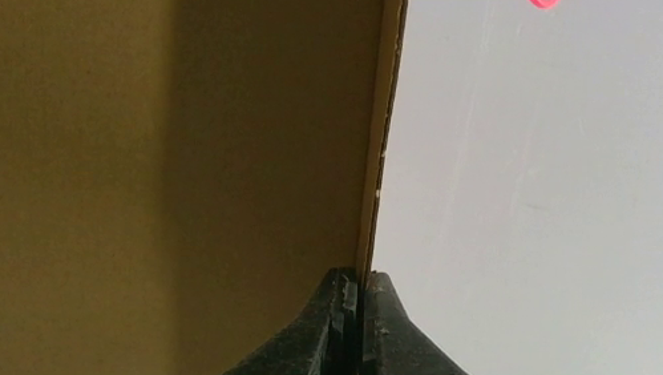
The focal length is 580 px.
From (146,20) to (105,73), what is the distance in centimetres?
1.7

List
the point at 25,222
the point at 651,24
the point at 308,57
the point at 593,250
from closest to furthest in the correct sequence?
the point at 308,57, the point at 25,222, the point at 651,24, the point at 593,250

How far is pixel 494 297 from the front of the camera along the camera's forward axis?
0.61m

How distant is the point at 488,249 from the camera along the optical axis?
60.5 cm

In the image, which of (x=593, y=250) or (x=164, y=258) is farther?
(x=593, y=250)

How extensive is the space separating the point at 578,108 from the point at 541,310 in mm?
219

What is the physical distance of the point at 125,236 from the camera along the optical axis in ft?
0.54

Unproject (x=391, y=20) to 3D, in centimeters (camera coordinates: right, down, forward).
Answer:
(1.4, -3.9, 13.7)

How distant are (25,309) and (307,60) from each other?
11.0 centimetres

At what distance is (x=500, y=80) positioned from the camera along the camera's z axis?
57.2cm

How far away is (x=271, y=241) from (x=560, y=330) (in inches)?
21.40

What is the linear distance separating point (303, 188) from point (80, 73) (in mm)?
63

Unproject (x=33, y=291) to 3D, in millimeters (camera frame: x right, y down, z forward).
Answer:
(-84, 30, 171)

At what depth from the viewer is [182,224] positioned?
15.9 cm

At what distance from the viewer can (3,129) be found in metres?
0.16

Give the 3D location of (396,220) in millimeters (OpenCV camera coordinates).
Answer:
(71, 35, 614)

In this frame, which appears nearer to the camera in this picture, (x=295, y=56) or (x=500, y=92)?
(x=295, y=56)

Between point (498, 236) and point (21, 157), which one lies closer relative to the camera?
point (21, 157)

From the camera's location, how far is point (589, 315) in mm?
599

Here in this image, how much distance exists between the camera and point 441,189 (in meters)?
0.60

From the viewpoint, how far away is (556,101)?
22.26 inches

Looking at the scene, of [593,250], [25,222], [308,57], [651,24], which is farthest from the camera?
[593,250]
